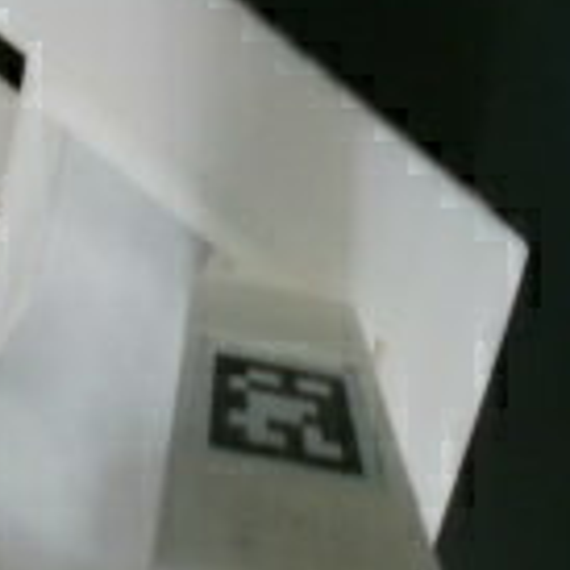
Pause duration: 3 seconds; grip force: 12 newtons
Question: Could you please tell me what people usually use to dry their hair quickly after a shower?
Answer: A hair dryer

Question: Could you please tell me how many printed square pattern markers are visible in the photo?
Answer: There is one printed square pattern marker.

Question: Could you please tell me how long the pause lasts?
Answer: The pause lasts 3 seconds.

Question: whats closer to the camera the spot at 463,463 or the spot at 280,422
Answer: spot at 280,422

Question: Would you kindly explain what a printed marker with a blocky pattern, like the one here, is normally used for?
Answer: It is normally used to help a camera identify something and work out its position and orientation.

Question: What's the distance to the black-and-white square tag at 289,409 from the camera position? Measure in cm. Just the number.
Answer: 9.2

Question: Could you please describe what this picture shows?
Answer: It is a blurry close-up of pale, flat-sided surfaces with a patterned square marker on a greyish strip, against a dark background.

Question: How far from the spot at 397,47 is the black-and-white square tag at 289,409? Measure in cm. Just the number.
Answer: 7.4

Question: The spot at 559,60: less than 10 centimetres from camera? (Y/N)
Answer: N

